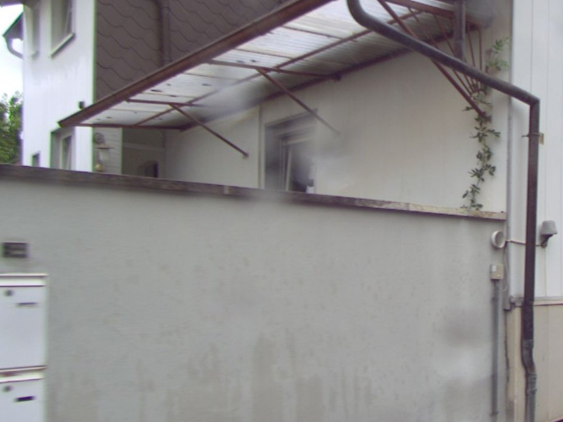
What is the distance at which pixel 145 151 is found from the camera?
406 inches

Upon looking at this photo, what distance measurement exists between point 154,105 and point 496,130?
438cm

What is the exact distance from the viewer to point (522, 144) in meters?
4.53

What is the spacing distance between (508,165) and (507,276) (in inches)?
32.5

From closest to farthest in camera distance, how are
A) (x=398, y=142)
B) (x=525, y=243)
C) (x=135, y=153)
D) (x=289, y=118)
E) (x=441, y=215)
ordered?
(x=441, y=215), (x=525, y=243), (x=398, y=142), (x=289, y=118), (x=135, y=153)

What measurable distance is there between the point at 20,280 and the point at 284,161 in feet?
15.6

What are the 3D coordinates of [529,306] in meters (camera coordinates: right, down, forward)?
(1.90, 0.70, 4.34)

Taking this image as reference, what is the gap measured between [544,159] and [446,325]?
5.55ft

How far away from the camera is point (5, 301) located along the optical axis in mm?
2828

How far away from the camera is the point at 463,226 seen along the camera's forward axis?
4.18m

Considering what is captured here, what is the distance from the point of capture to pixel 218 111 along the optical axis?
8.02 meters

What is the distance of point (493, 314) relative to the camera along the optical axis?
14.0 ft

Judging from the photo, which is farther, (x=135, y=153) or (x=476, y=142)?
(x=135, y=153)

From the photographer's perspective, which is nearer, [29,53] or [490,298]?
[29,53]

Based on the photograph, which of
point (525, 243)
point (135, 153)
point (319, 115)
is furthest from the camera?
point (135, 153)

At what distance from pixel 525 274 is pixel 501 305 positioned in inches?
12.8

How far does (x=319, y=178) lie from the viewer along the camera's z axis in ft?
20.8

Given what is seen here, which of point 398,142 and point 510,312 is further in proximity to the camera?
point 398,142

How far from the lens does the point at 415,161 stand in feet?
17.2

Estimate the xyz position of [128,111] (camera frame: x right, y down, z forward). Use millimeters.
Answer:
(-1816, -1152, 7910)

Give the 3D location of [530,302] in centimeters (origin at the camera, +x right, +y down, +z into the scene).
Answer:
(190, 67, 431)

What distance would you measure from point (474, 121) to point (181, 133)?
5142 mm

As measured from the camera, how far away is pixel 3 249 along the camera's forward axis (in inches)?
113
